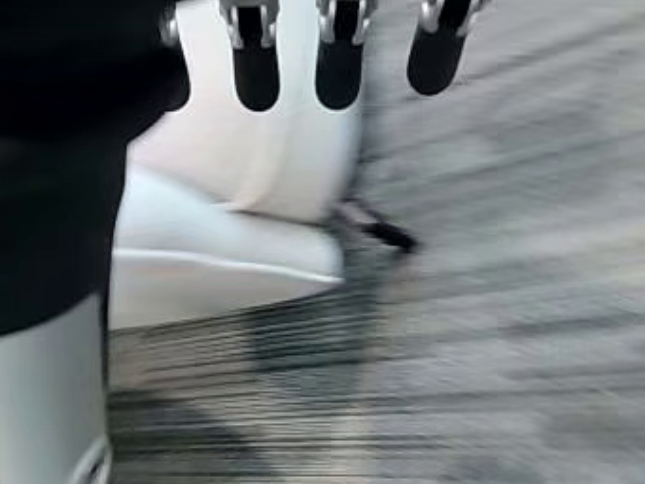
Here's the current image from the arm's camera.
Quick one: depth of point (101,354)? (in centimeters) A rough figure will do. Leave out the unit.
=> 7
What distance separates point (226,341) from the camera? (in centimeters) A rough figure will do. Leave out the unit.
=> 75
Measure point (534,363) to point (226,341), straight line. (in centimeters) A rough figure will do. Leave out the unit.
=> 35
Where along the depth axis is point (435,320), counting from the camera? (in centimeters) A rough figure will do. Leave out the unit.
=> 65
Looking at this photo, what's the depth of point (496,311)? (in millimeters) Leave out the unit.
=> 627
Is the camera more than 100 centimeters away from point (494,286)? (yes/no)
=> No.
